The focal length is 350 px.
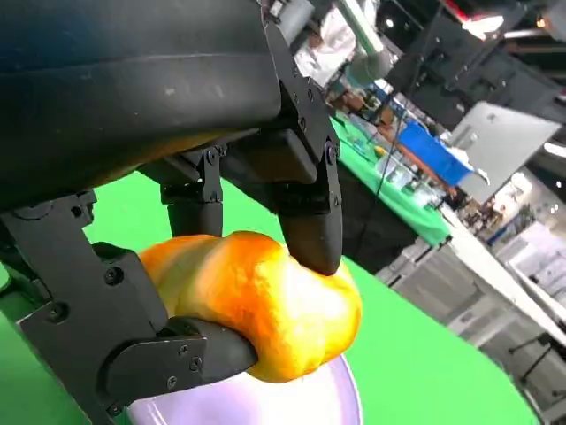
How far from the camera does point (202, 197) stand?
155 millimetres

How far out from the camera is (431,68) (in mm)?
2211

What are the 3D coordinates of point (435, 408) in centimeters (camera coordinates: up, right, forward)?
(-21.4, 16.2, 37.8)

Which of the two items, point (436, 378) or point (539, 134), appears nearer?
point (436, 378)

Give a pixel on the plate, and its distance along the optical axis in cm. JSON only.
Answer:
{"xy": [274, 403], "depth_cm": 24.4}

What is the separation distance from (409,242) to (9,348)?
0.98 meters

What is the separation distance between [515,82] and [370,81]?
1.01m

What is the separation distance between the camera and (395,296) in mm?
576

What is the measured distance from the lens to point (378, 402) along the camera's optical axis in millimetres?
324

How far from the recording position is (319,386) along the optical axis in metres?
0.28

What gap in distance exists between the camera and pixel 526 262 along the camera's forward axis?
5.38m

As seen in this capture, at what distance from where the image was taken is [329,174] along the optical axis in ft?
0.43

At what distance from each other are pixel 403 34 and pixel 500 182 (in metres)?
4.22

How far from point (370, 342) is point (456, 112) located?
214.7 centimetres

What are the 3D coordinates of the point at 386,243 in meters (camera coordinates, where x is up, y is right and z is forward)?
(-0.089, 0.289, 1.027)

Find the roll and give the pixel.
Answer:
[265,305]

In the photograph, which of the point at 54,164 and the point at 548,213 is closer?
the point at 54,164

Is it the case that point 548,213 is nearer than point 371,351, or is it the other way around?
point 371,351

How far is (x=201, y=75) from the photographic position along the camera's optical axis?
70 mm
